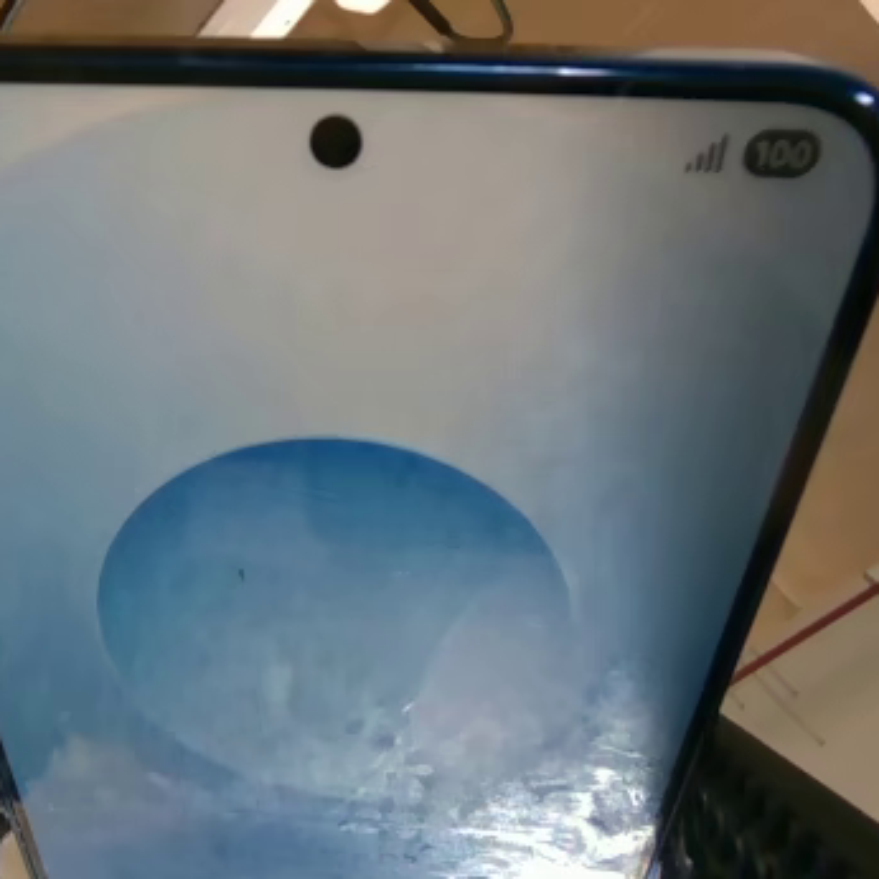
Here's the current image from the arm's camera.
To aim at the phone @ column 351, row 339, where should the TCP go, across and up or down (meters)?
0.002 to the right, 0.051 up
